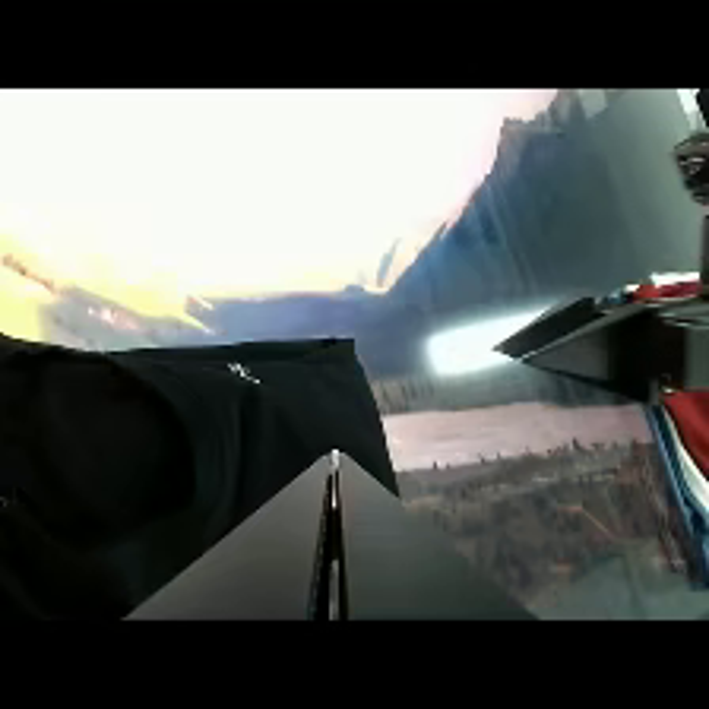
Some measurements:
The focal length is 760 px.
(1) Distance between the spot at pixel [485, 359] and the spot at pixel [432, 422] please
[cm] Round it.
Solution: Looks like 10 cm.
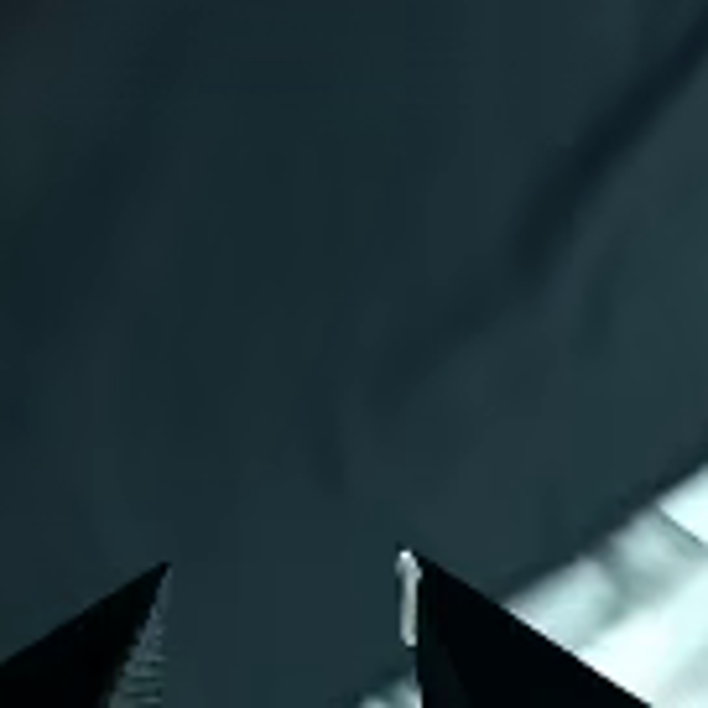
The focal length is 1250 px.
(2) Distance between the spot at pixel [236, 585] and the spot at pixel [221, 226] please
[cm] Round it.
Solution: Looks like 10 cm.
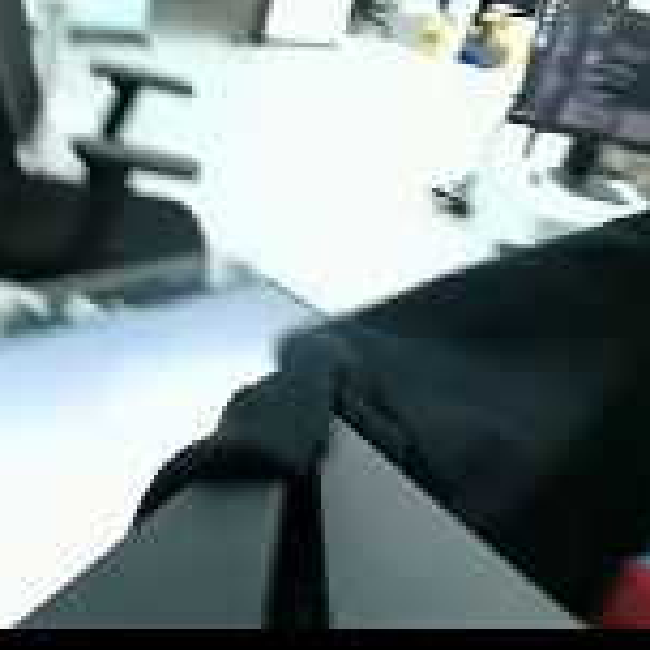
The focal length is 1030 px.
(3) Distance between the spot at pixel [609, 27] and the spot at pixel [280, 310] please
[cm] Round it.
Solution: Looks like 113 cm.
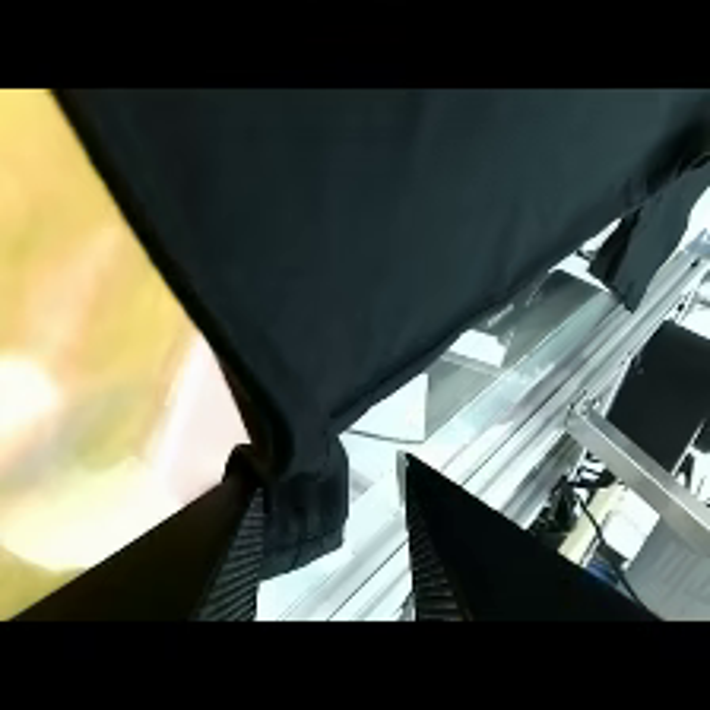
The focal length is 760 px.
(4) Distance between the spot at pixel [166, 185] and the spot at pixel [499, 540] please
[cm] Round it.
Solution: Looks like 9 cm.
